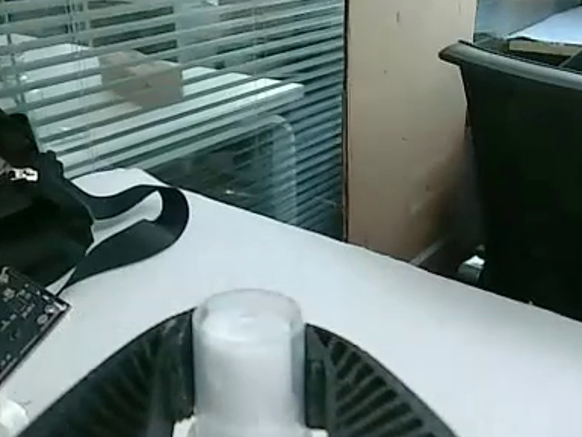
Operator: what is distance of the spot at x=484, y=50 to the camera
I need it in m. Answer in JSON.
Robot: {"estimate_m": 0.603}
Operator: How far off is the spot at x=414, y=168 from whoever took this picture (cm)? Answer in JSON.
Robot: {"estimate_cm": 143.2}
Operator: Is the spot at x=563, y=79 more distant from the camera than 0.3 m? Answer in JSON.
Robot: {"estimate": true}
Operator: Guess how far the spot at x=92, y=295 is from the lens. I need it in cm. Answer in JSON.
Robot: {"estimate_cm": 60.1}
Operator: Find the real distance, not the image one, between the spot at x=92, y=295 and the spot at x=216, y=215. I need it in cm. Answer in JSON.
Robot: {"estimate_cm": 18.4}
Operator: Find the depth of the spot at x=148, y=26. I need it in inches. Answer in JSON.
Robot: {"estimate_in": 41.3}
